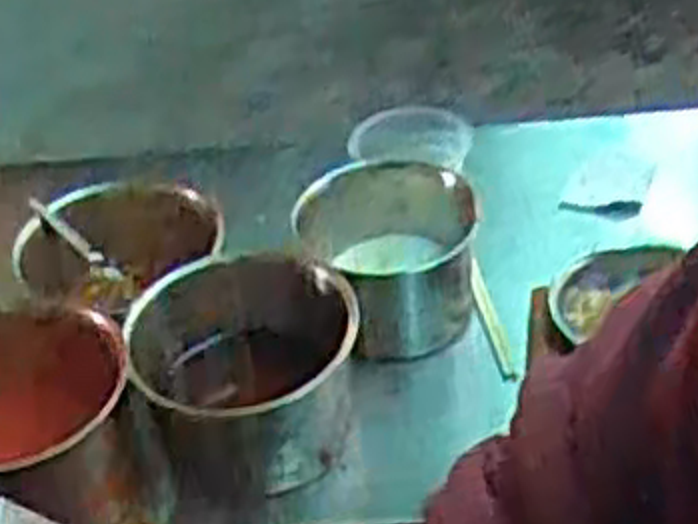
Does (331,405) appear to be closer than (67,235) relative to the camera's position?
Yes

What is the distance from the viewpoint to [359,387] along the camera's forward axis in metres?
0.898

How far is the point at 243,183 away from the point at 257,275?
9.89 inches

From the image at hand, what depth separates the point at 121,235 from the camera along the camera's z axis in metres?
1.158

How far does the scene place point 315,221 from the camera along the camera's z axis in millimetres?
974

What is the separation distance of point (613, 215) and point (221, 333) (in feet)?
1.133

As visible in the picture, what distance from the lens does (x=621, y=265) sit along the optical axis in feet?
3.202

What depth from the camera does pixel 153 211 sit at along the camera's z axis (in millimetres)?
1133

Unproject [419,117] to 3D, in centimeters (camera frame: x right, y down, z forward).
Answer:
(5.8, -12.0, 109.8)

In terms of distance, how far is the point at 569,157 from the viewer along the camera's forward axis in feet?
3.551

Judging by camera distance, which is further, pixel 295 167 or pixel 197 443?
pixel 295 167

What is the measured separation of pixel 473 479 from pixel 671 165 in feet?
2.297

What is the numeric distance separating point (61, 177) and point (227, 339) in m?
0.335

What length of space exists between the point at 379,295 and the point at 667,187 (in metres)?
0.299

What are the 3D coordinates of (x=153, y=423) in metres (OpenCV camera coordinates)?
(-0.122, 0.100, 0.824)

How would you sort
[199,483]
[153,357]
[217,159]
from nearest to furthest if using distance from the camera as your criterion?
[199,483]
[153,357]
[217,159]

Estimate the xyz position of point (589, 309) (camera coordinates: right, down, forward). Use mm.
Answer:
(174, 34, 955)

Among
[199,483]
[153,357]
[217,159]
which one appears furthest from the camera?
[217,159]

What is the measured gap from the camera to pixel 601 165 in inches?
42.71

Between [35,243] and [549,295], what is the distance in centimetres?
39.5

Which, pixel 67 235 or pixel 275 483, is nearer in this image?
pixel 275 483

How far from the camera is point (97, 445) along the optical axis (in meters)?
0.805

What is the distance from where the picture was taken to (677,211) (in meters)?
1.080
